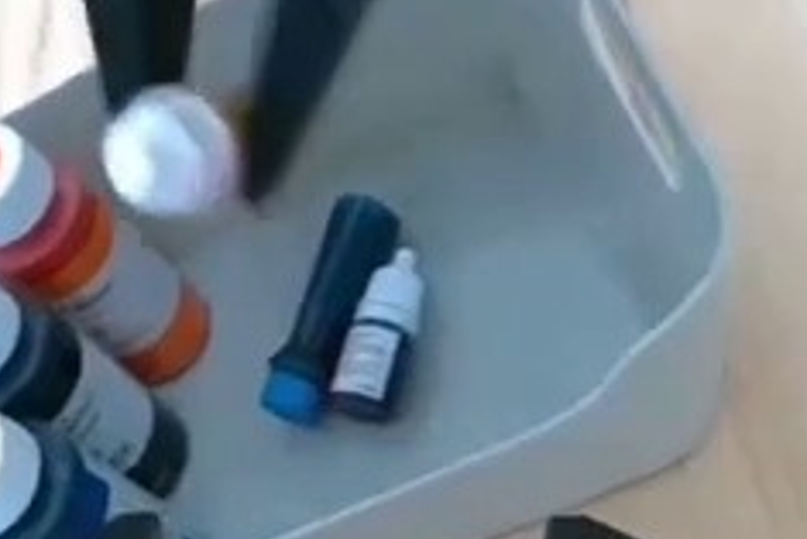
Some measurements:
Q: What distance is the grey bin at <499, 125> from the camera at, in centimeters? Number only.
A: 31.1
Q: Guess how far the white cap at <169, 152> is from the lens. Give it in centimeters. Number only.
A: 15.6
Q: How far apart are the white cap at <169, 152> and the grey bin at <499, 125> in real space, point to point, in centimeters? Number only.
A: 17.9
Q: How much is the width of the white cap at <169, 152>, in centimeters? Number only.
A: 1.9
